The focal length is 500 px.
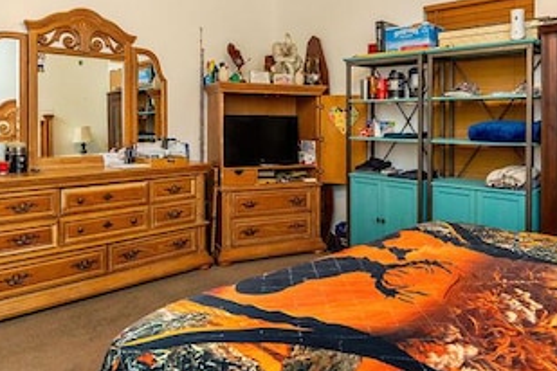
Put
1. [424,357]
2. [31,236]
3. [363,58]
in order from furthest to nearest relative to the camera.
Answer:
[363,58]
[31,236]
[424,357]

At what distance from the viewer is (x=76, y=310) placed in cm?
328

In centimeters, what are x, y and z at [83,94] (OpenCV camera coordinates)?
(-147, -70, 389)

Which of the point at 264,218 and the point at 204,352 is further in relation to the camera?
the point at 264,218

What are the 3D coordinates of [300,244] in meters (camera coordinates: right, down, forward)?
(0.20, 0.51, 4.44)

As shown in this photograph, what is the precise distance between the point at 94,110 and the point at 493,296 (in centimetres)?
337

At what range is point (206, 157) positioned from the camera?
15.4 feet

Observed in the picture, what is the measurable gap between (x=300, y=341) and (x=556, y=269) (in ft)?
3.34

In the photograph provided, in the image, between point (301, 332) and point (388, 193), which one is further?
point (388, 193)

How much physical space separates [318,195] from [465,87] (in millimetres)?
1602

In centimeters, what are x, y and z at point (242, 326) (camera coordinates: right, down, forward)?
(-9, 35, 126)

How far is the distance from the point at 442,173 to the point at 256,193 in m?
1.54

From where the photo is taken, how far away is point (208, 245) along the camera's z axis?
4403 millimetres

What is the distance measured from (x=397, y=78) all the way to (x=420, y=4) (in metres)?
0.63

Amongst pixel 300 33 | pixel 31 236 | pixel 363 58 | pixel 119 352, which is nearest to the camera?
pixel 119 352

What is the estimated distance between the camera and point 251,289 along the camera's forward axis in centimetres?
156

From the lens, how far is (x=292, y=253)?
4413 millimetres

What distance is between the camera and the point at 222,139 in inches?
167

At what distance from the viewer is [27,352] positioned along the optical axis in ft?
8.99

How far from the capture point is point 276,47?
4.60 metres

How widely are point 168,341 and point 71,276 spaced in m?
2.44

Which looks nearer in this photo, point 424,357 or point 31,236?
point 424,357

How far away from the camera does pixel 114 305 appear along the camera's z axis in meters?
3.37
